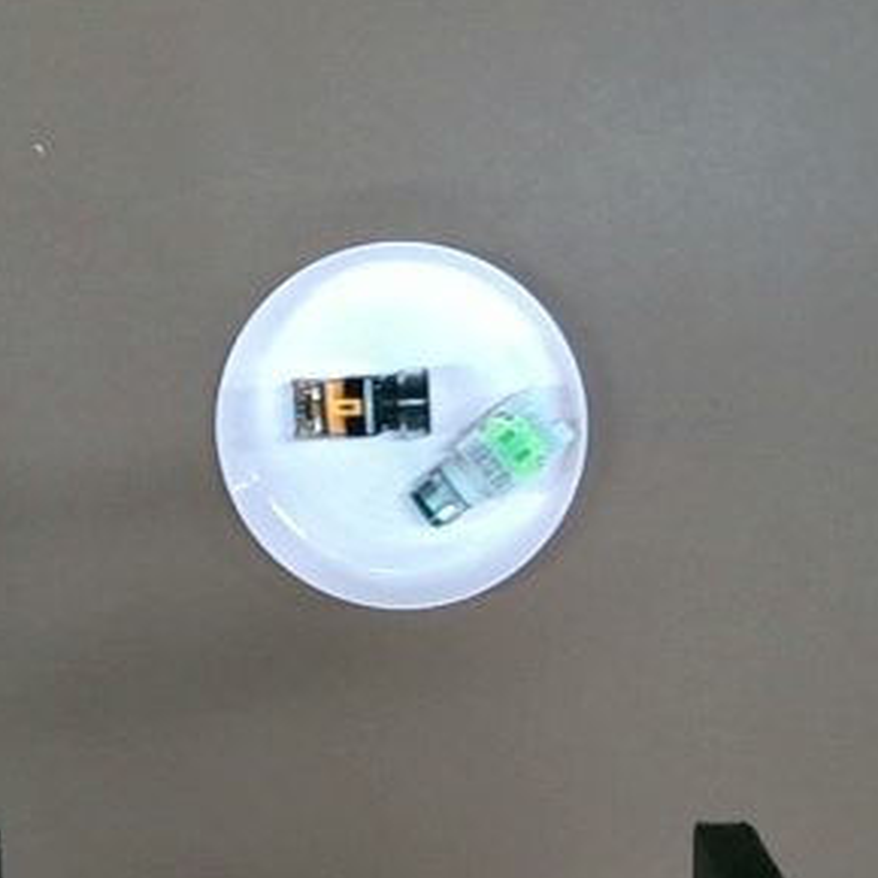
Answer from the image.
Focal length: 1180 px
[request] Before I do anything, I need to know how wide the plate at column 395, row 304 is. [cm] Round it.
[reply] Approx. 18 cm
